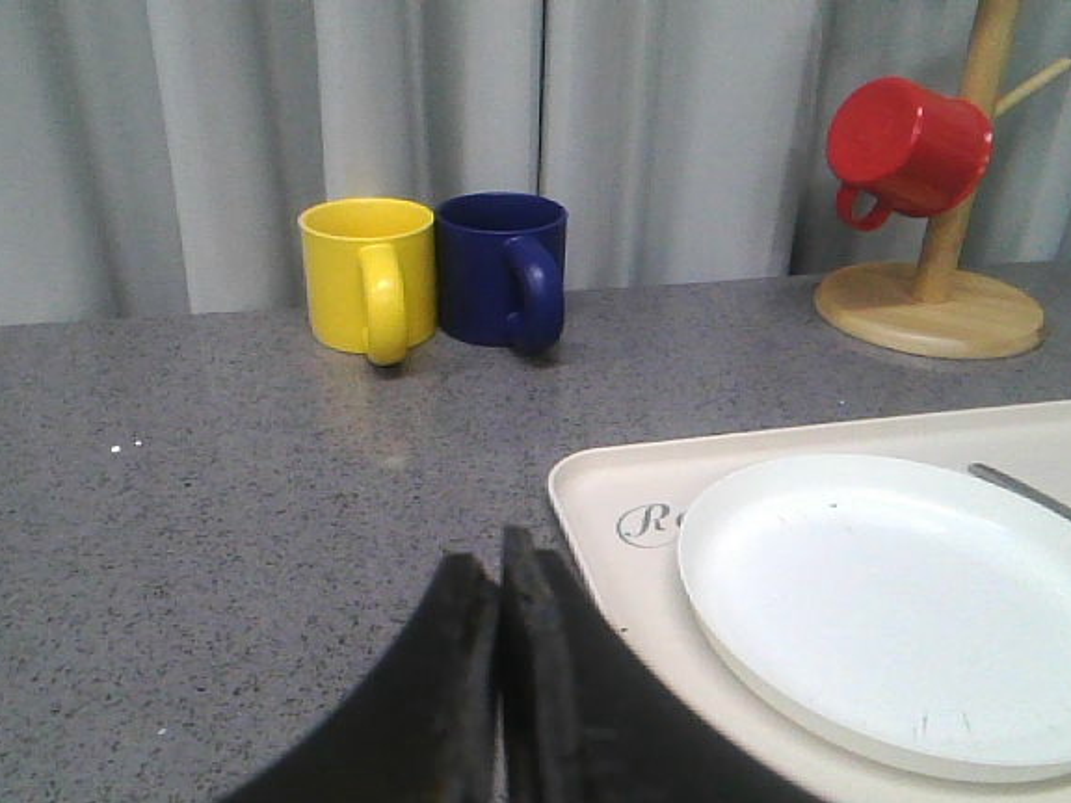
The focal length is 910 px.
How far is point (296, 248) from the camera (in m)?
0.674
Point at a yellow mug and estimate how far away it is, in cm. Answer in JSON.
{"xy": [369, 246], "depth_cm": 56.2}
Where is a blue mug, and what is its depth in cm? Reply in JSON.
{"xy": [501, 240], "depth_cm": 57.1}
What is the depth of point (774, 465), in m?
0.450
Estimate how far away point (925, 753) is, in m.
0.305
